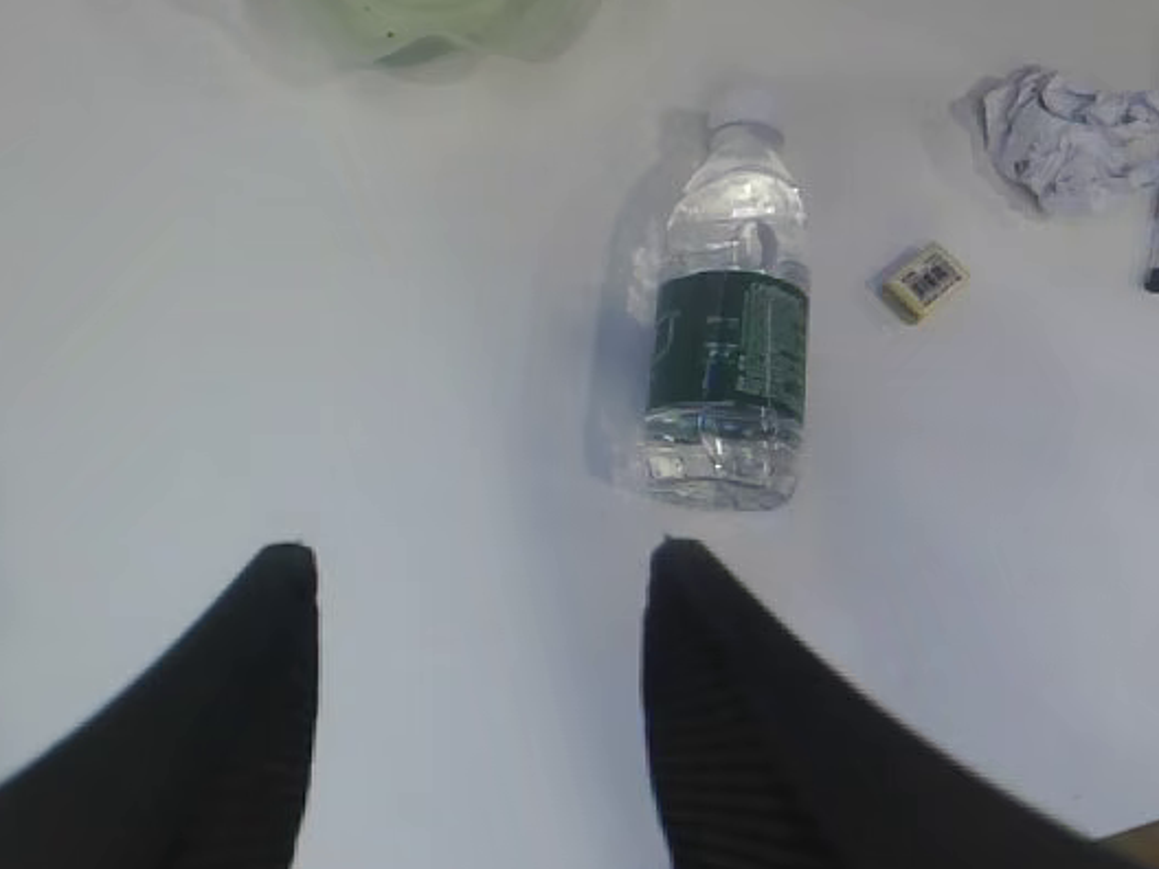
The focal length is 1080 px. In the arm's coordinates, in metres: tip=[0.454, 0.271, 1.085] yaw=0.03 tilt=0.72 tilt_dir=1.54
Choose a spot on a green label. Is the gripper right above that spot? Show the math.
Green label: pixel (732, 328)
Going straight down, the gripper lands at: (429, 694)
Error right in the picture ≈ 0.111 m
Error up in the picture ≈ 0.131 m
Picture right, in the arm's axes = (cos(yaw), sin(yaw)) = (cos(0.03), sin(0.03)) = (1.000, 0.030)
Picture up, in the arm's axes = (-sin(yaw), cos(yaw)) = (-0.030, 1.000)
Move = error right × picture right + error up × picture up = 0.111 × (1.000, 0.030) + 0.131 × (-0.030, 1.000) = (0.107, 0.134) m
Goal = tip + move = (0.454, 0.271) + (0.107, 0.134) = (0.561, 0.405) m
Distance to move = √(0.107² + 0.134²) = 0.171 m
Lined up (within 0.02 m)? 0.171 ≥ 0.02, so no
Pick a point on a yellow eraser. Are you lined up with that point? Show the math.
Yellow eraser: pixel (931, 273)
Going straight down, the gripper lands at: (429, 694)
Error right in the picture ≈ 0.213 m
Error up in the picture ≈ 0.175 m
Picture right, in the arm's axes = (cos(yaw), sin(yaw)) = (cos(0.03), sin(0.03)) = (1.000, 0.030)
Picture up, in the arm's axes = (-sin(yaw), cos(yaw)) = (-0.030, 1.000)
Move = error right × picture right + error up × picture up = 0.213 × (1.000, 0.030) + 0.175 × (-0.030, 1.000) = (0.208, 0.181) m
Goal = tip + move = (0.454, 0.271) + (0.208, 0.181) = (0.662, 0.452) m
Distance to move = √(0.208² + 0.181²) = 0.276 m
Lined up (within 0.02 m)? 0.276 ≥ 0.02, so no
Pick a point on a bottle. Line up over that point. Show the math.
Bottle: pixel (721, 435)
Going straight down, the gripper lands at: (429, 694)
Error right in the picture ≈ 0.106 m
Error up in the picture ≈ 0.091 m
Picture right, in the arm's axes = (cos(yaw), sin(yaw)) = (cos(0.03), sin(0.03)) = (1.000, 0.030)
Picture up, in the arm's axes = (-sin(yaw), cos(yaw)) = (-0.030, 1.000)
Move = error right × picture right + error up × picture up = 0.106 × (1.000, 0.030) + 0.091 × (-0.030, 1.000) = (0.103, 0.094) m
Goal = tip + move = (0.454, 0.271) + (0.103, 0.094) = (0.557, 0.365) m
Distance to move = √(0.103² + 0.094²) = 0.139 m
Lined up before moving (within 0.02 m)? 0.139 ≥ 0.02, so no
